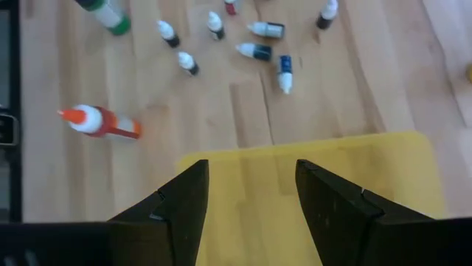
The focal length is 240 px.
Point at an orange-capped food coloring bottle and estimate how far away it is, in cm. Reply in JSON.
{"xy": [92, 120], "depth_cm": 24.3}
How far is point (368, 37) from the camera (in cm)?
31.6
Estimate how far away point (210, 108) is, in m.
0.327
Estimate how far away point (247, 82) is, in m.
0.326
